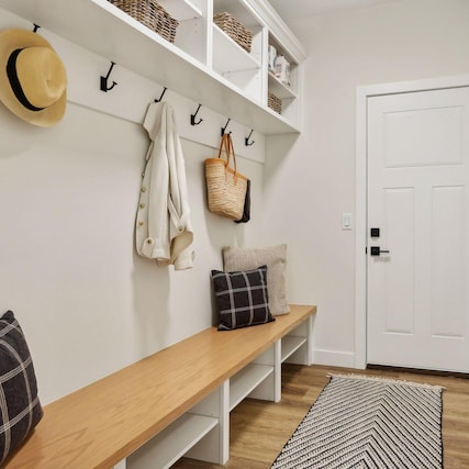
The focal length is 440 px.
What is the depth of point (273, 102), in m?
3.123
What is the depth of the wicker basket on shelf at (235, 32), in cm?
240.8
